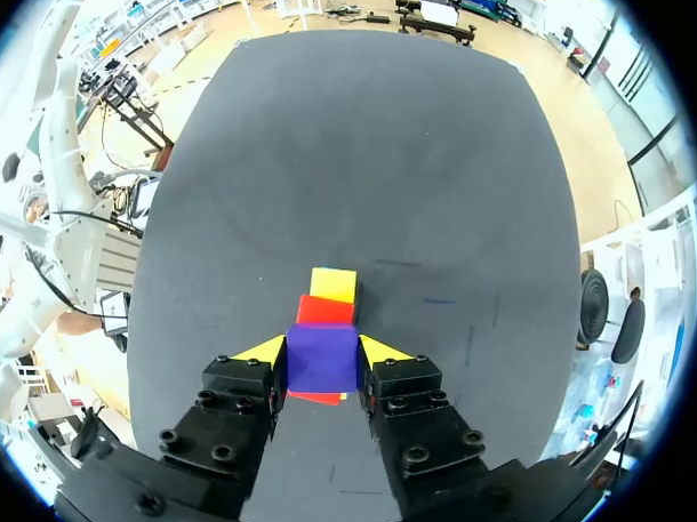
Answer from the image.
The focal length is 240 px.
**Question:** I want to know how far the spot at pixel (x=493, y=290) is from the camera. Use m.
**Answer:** The camera is 0.246 m from the spot at pixel (x=493, y=290).

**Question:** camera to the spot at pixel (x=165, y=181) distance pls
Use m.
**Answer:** 0.286 m from the camera.

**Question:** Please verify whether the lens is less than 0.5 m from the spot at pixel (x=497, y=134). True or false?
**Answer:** true

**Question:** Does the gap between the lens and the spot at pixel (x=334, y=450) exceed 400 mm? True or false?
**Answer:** false

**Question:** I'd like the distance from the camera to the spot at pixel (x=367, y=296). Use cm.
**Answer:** About 25.0 cm.

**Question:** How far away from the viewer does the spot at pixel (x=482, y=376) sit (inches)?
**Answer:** Close to 9.0 in.

